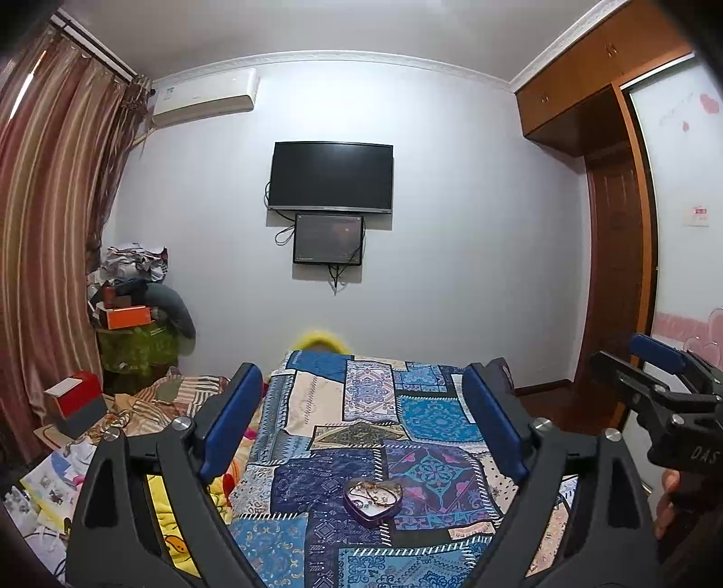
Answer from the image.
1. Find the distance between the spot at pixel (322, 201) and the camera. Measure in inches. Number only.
59.7
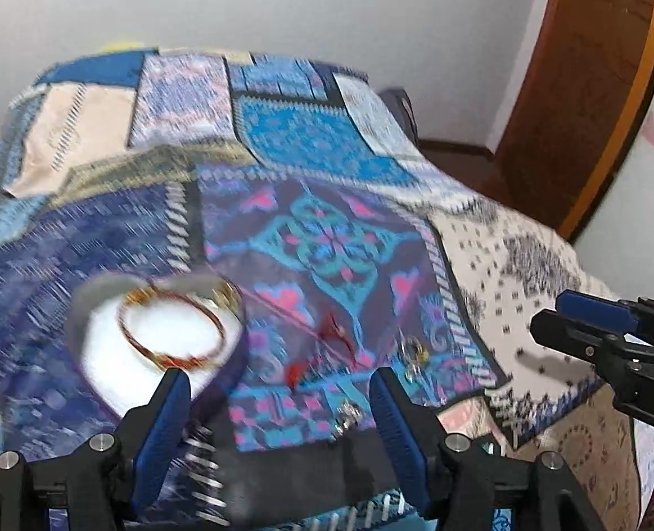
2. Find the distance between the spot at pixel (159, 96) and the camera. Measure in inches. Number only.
19.6
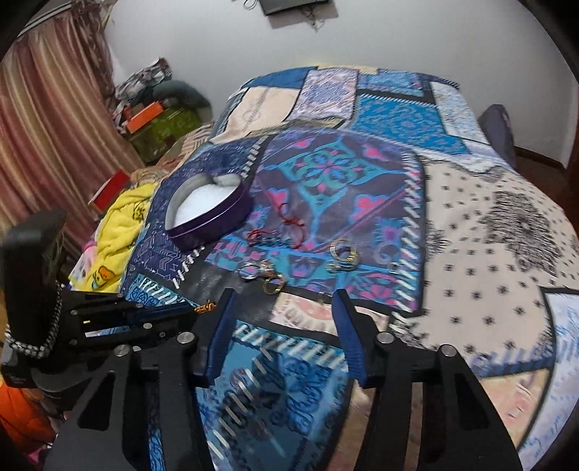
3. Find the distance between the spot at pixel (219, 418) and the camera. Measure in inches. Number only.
4.0
